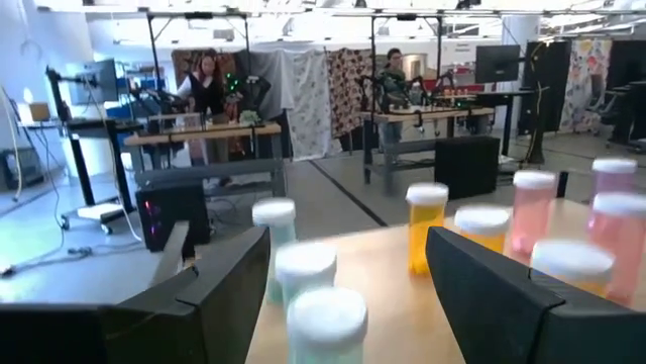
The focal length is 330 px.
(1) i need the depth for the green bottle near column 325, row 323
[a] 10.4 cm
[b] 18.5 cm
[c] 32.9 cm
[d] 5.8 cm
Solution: [a] 10.4 cm
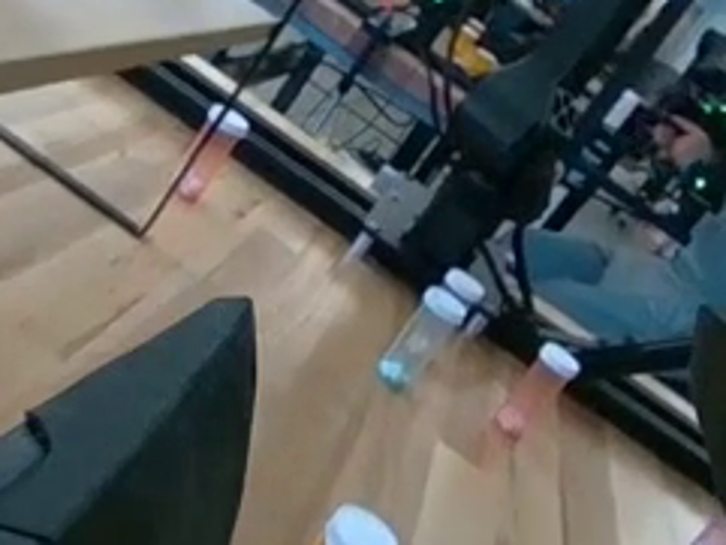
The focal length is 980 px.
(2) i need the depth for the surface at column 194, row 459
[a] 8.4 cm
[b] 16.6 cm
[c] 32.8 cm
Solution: [a] 8.4 cm
